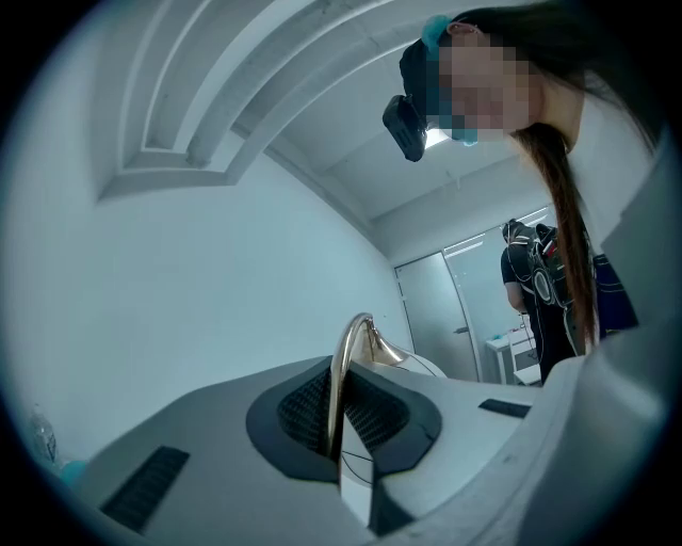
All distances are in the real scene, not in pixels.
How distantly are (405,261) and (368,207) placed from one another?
1.194m

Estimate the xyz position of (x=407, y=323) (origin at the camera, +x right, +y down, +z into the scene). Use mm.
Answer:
(1052, 803, 2386)

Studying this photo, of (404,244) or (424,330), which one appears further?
(404,244)

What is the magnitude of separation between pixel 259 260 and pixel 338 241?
86.8cm

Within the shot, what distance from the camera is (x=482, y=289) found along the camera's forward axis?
1.901m

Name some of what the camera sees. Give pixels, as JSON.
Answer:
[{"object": "curved gold stem", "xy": [344, 363]}]

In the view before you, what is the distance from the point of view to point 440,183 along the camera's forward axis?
2.317m

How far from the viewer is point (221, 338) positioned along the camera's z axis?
485 millimetres

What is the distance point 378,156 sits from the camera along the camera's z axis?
6.259 feet

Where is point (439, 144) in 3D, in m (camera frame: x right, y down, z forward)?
(1.379, -1.812, 1.686)

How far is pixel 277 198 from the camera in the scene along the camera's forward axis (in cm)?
98.2

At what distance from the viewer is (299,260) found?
0.979 meters

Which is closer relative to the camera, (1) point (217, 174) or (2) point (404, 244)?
(1) point (217, 174)

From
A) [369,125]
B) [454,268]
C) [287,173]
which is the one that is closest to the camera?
[287,173]

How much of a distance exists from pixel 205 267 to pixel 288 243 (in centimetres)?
49.8

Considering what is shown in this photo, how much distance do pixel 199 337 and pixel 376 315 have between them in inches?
58.02

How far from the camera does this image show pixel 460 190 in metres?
2.236

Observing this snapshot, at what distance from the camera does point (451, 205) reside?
2309mm
